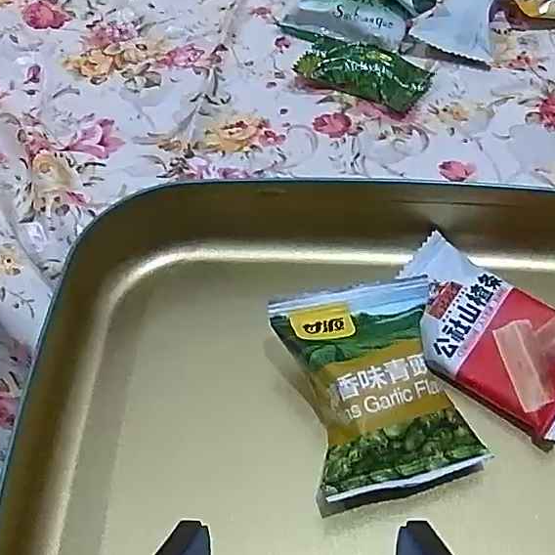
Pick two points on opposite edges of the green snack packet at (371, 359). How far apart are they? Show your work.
Physical span ≈ 6.9 cm
Edge pixels: (351, 288), (410, 489)
Apparent span = √((410 - 351)² + (489 - 288)²) = 209 px
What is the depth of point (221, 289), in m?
0.26
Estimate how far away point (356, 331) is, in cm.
23.1
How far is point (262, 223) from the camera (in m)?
0.26
